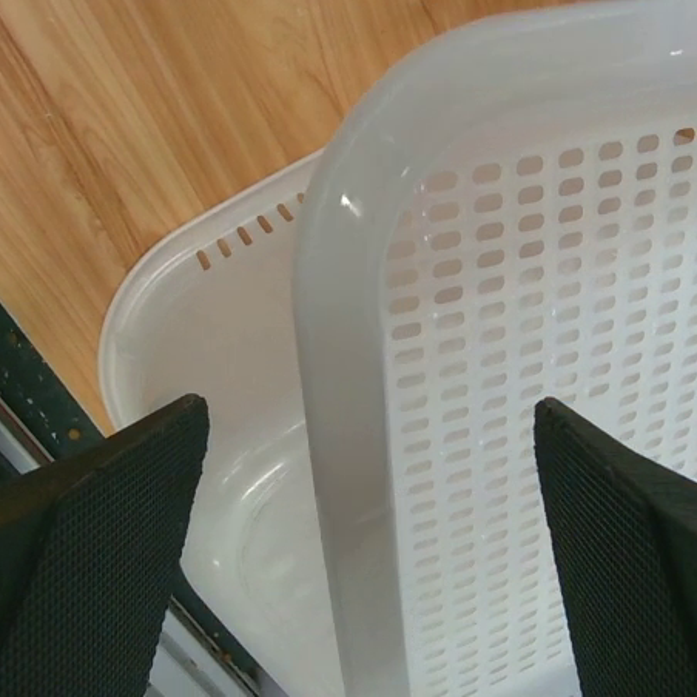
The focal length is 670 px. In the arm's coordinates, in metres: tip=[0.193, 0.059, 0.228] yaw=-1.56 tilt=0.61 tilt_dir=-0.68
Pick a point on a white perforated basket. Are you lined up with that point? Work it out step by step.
White perforated basket: pixel (680, 202)
Spot straight below the gripper: (208, 205)
Offset right in the picture ≈ 0.155 m
Offset up in the picture ≈ 0.018 m
Picture right, in the arm's axes = (cos(yaw), sin(yaw)) = (cos(-1.56), sin(-1.56)) = (0.011, -1.000)
Picture up, in the arm's axes = (-sin(yaw), cos(yaw)) = (1.000, 0.011)
Move = offset right × picture right + offset up × picture up = 0.155 × (0.011, -1.000) + 0.018 × (1.000, 0.011) = (0.020, -0.155) m
Goal = tip + move = (0.193, 0.059) + (0.020, -0.155) = (0.213, -0.096) m
Distance to move = √(0.020² + (-0.155)²) = 0.156 m
Lined up (within 0.02 m)? 0.156 ≥ 0.02, so no
